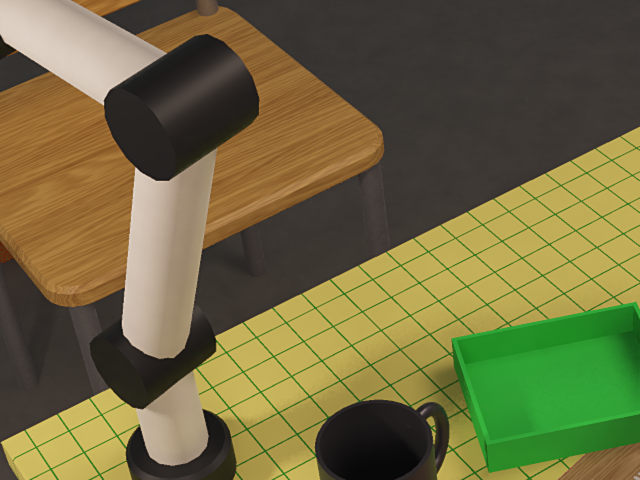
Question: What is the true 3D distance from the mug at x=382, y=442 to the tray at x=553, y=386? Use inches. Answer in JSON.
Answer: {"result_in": 6.8}

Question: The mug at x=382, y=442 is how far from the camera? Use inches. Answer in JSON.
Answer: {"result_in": 43.6}

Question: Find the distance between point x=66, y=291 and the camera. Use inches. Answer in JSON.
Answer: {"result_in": 68.3}

